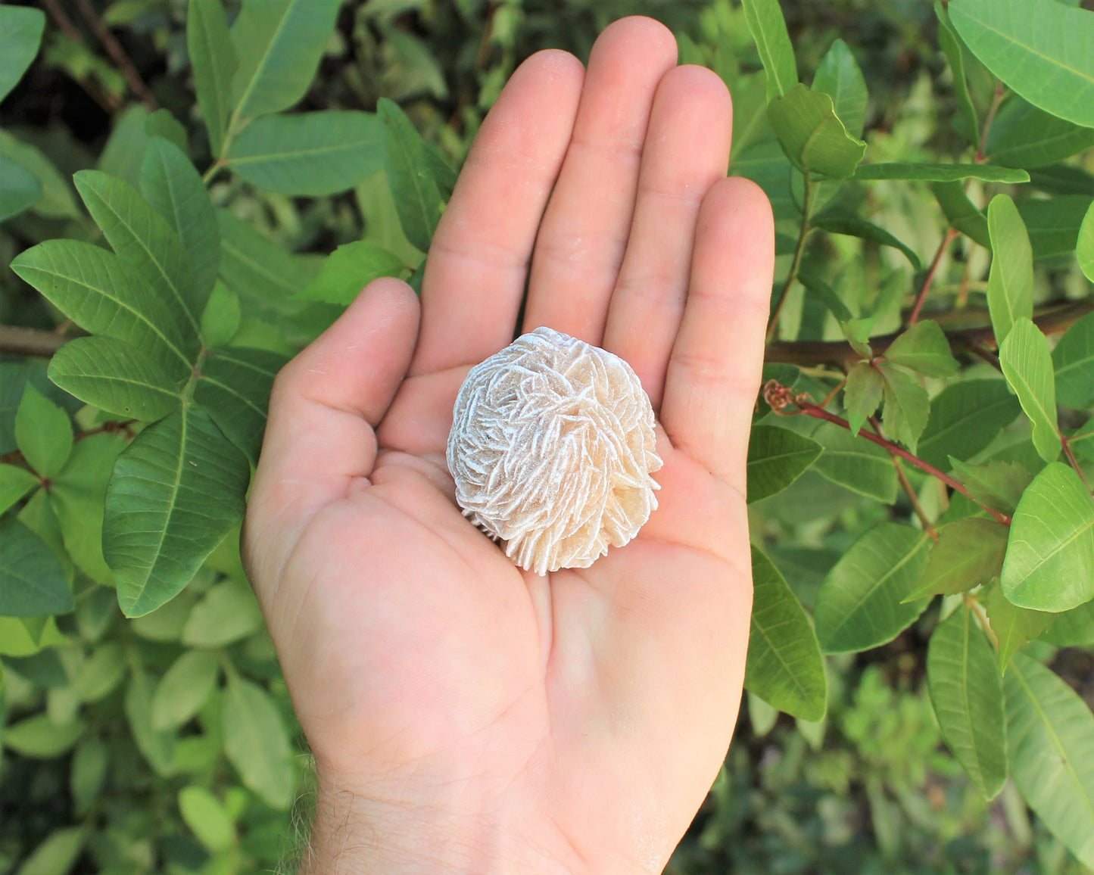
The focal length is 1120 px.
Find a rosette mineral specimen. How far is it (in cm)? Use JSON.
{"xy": [555, 451], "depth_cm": 26.4}
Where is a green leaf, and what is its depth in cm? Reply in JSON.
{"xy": [171, 506], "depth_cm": 23.3}
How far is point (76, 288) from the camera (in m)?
0.237
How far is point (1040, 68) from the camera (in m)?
0.231
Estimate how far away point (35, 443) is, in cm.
25.9
